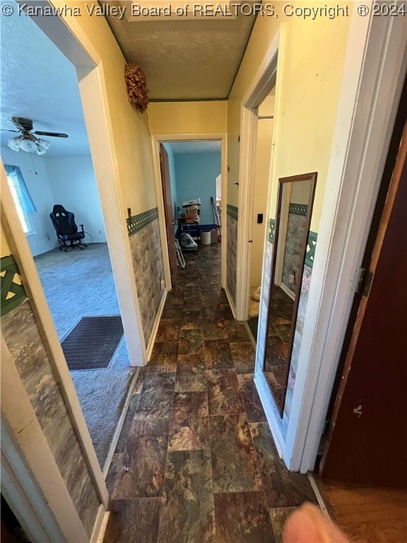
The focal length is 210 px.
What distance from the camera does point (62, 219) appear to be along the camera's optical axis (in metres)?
5.61

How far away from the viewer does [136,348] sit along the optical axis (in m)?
1.73

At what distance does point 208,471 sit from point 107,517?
1.63 feet

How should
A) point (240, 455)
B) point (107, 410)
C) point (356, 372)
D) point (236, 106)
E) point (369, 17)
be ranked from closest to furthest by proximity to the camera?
1. point (369, 17)
2. point (356, 372)
3. point (240, 455)
4. point (107, 410)
5. point (236, 106)

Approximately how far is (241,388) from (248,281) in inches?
40.2

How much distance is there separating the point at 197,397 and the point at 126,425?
1.62 ft

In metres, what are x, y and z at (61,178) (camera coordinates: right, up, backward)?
(-4.13, 2.70, -5.98)

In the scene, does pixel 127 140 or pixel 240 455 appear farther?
pixel 127 140

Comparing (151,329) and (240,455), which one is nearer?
(240,455)

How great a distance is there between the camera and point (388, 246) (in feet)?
2.10

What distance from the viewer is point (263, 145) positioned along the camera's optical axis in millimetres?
2537

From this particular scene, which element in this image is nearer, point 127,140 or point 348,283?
point 348,283

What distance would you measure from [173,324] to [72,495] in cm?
162

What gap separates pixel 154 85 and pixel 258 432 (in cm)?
304

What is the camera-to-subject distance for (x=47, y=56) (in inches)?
63.1

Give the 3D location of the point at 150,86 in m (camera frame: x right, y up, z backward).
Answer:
(-0.52, 1.84, -2.05)

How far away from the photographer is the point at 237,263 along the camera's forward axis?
7.18 ft

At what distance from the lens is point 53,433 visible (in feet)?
2.22

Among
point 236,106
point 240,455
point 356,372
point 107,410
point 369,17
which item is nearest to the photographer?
point 369,17

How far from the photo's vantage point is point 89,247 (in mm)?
6055

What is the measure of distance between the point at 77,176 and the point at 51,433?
7.02 m

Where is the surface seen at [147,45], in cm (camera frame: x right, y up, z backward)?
(-40, 162, -148)

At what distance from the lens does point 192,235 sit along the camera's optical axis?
586cm
